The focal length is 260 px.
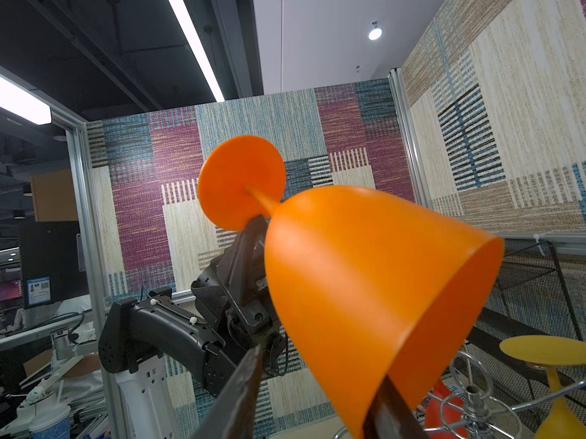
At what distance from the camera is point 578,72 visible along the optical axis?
0.36 meters

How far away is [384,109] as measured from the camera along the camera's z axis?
859 mm

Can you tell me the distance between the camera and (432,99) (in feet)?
2.29

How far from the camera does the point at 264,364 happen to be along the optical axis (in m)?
0.35

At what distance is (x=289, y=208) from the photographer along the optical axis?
118 mm

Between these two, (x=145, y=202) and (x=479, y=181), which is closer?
(x=479, y=181)

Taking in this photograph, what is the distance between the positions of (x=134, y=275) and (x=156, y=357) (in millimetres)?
369

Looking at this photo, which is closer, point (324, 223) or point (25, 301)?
point (324, 223)

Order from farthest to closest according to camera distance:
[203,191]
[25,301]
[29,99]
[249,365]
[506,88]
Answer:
[25,301] > [29,99] > [506,88] > [203,191] > [249,365]

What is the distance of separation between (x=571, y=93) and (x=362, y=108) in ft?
1.79

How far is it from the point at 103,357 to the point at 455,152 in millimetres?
882

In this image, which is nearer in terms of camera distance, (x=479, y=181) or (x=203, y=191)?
(x=203, y=191)

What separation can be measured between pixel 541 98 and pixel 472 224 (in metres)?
0.32

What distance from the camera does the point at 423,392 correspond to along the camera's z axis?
105mm

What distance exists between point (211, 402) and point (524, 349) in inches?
31.90

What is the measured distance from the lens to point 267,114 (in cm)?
83.3

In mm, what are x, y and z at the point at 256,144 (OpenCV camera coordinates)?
(-26, -54, 196)

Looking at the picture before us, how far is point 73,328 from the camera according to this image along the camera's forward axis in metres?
0.87

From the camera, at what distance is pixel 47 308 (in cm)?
84.0

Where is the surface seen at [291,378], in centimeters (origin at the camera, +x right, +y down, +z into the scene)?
(-0.1, 45.7, 79.7)

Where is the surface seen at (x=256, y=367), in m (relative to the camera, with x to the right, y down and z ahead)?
(-0.011, 0.044, 0.084)

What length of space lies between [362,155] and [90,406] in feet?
4.59

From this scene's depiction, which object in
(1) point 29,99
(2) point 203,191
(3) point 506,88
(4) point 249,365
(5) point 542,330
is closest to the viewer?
(4) point 249,365
